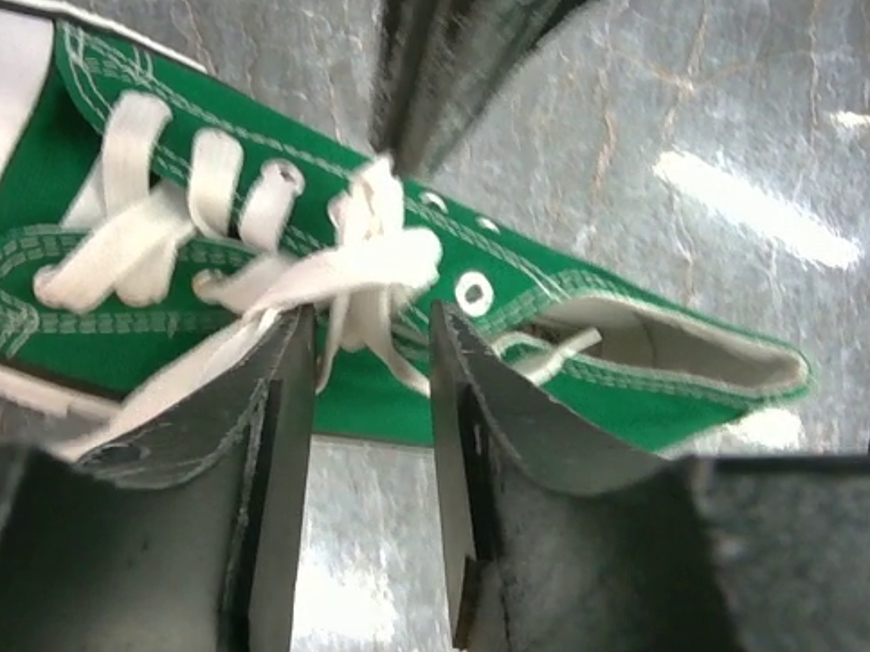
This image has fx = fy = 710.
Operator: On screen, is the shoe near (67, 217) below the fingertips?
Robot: no
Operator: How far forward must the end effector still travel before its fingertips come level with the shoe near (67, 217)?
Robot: 20 millimetres
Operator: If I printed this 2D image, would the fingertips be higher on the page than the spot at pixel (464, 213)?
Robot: no
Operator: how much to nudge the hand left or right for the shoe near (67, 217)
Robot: left 66 millimetres
